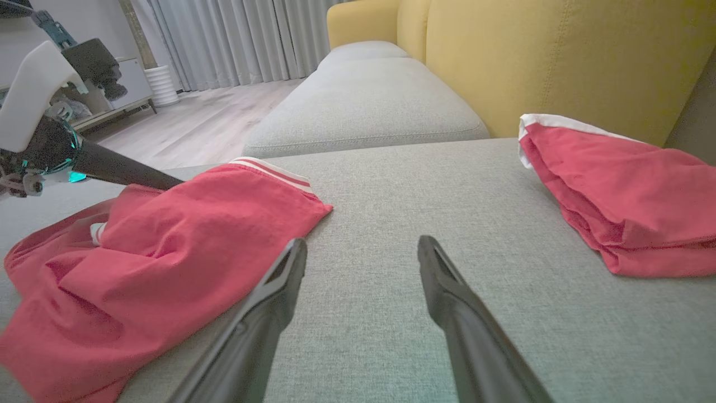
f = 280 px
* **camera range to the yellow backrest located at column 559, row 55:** 0.449 meters
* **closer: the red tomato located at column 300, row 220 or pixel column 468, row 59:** not in the image
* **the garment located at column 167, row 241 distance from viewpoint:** 0.161 meters
